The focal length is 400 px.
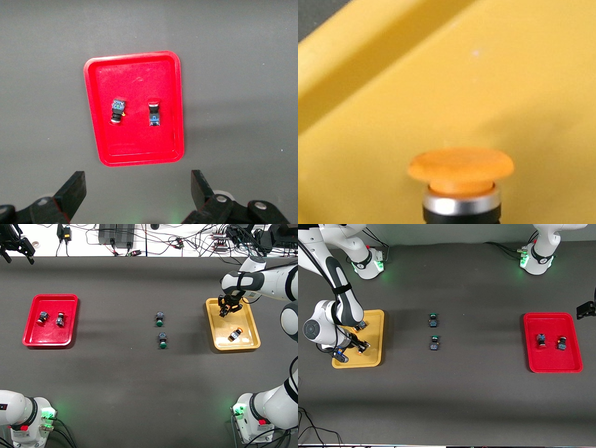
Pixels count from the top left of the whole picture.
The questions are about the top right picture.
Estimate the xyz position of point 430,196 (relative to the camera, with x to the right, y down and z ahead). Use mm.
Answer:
(-6, 30, 141)

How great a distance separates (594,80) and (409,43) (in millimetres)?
83

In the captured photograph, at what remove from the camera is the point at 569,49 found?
0.17 metres

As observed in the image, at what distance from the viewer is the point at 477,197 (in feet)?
0.45

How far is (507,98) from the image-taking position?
0.18m

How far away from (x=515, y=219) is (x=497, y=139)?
42 millimetres

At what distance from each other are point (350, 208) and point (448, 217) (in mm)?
76

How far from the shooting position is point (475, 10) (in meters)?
0.17

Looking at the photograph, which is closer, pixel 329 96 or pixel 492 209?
pixel 492 209

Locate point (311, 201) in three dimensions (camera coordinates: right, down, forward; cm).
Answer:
(-6.6, 4.4, 19.6)

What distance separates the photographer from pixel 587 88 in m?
0.18

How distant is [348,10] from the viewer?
0.15 metres

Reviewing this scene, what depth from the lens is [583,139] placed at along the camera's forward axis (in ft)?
0.59

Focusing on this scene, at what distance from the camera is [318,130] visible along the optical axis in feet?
0.62

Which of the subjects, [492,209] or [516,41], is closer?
[492,209]

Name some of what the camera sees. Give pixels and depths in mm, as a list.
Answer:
- orange-yellow-capped button (460, 214): 137 mm

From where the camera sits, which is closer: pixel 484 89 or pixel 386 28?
pixel 386 28

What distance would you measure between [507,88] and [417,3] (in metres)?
0.06
